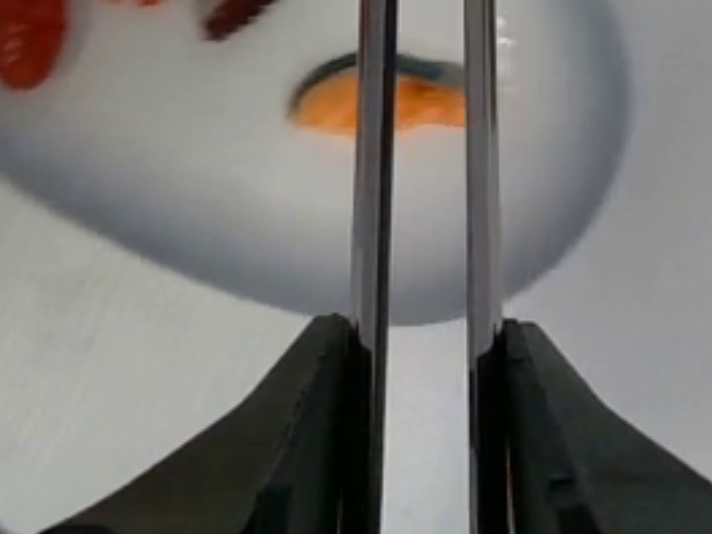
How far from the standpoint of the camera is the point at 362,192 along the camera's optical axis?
402 mm

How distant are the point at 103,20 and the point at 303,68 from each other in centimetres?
7.6

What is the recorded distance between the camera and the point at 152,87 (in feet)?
1.31

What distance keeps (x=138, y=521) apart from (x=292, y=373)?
1.67 inches

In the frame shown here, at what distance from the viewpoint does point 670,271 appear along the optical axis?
0.42 m

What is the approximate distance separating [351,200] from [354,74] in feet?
0.16

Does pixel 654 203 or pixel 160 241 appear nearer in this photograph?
pixel 160 241

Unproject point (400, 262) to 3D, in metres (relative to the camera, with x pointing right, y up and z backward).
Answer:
(0.018, 0.002, -0.405)

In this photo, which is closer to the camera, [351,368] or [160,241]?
[351,368]

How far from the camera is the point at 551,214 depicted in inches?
15.72

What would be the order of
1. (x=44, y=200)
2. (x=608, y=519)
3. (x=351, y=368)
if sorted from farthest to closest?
(x=44, y=200)
(x=351, y=368)
(x=608, y=519)

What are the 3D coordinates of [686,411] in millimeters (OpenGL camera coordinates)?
(137, -60, -430)

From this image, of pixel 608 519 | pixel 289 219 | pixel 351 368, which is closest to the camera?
pixel 608 519

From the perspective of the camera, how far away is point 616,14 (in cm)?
41.3

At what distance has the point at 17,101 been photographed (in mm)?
389

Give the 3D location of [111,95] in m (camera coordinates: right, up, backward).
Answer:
(-0.090, 0.064, -0.398)

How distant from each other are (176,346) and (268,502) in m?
0.34

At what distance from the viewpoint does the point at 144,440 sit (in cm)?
42.0

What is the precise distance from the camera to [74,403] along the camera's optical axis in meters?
0.42

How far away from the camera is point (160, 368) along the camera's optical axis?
41.7cm

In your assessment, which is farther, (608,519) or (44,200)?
(44,200)

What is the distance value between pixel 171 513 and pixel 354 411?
5.5 centimetres

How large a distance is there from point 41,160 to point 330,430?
29.9 centimetres
